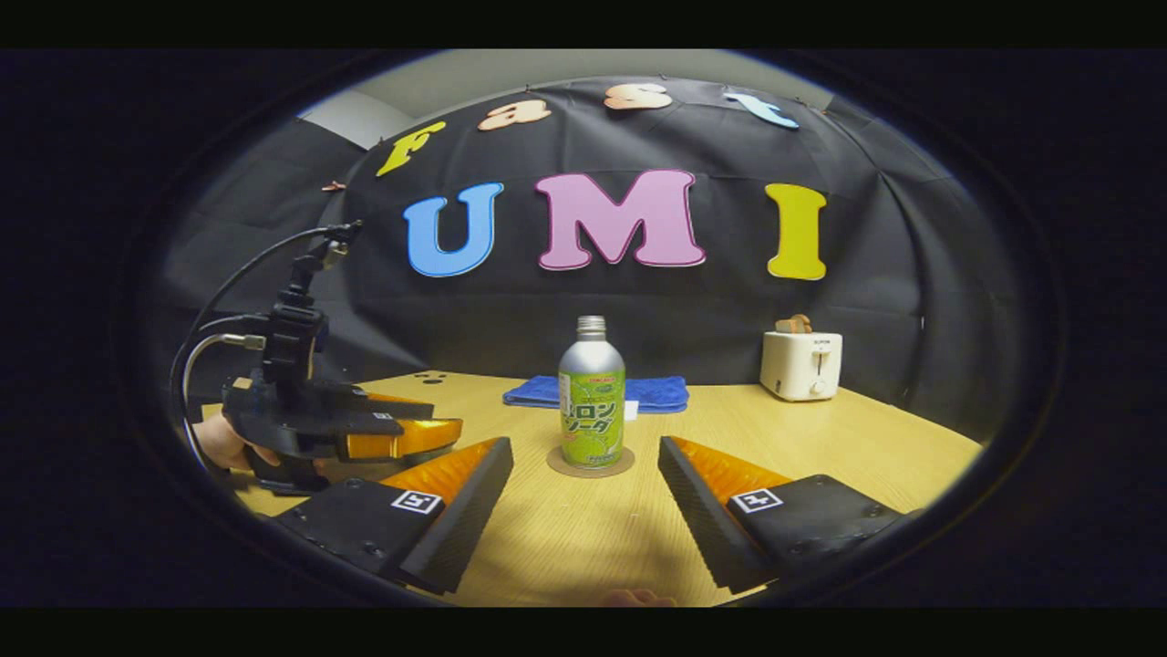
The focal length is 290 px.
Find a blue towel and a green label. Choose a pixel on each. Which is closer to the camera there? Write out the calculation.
Blue towel: at (662, 395), depth: about 49.1 cm
Green label: at (589, 393), depth: about 25.9 cm
Compare the depths: 25.9 < 49.1
Closer: green label
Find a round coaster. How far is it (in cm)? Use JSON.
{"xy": [589, 473], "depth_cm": 27.3}
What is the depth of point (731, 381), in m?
0.613
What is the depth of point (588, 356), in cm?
26.4
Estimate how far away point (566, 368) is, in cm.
26.7
